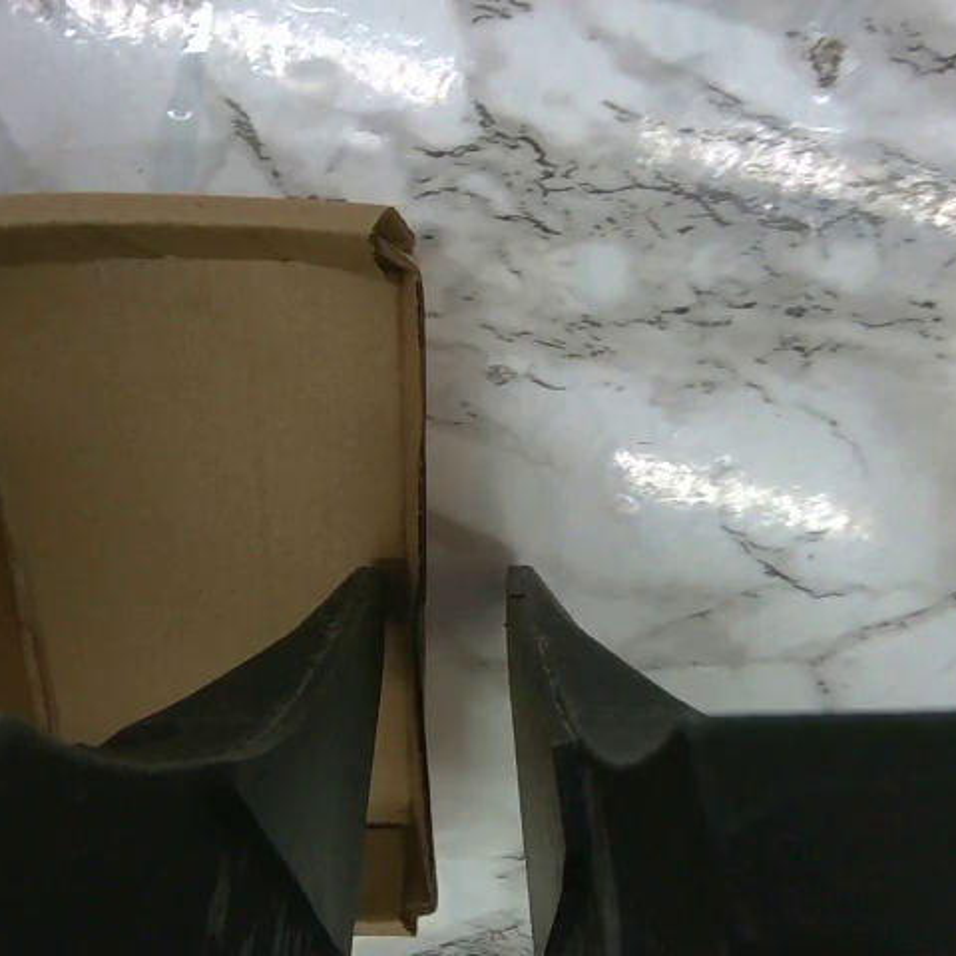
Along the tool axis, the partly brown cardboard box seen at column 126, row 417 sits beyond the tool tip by 1.9 cm.
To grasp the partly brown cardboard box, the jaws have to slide left.
